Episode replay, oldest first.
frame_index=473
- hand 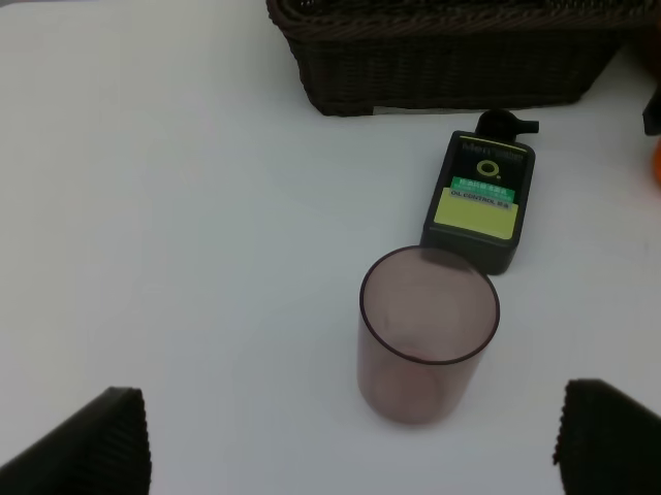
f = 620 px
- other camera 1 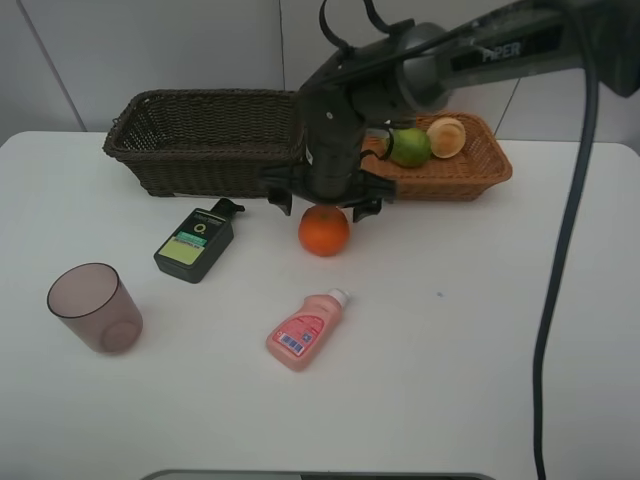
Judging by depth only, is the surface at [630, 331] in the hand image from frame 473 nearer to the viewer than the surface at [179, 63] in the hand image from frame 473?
Yep

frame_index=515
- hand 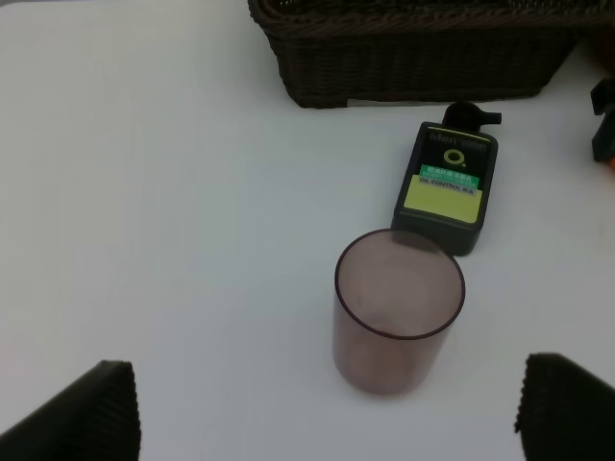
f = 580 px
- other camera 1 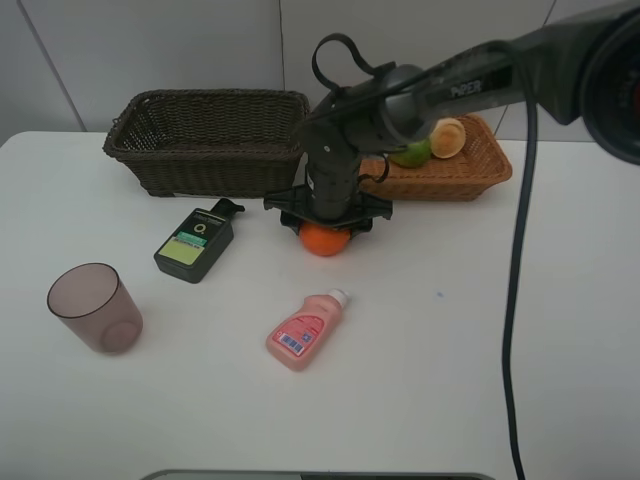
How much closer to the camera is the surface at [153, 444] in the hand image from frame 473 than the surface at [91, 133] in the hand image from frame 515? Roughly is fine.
6 inches

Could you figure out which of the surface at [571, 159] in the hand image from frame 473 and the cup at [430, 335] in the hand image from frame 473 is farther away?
The surface at [571, 159] in the hand image from frame 473

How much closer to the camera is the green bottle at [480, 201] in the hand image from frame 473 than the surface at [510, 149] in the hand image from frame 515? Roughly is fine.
3 inches

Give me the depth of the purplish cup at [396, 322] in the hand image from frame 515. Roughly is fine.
15 inches

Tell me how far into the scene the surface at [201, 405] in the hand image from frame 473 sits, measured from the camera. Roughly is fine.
15 inches

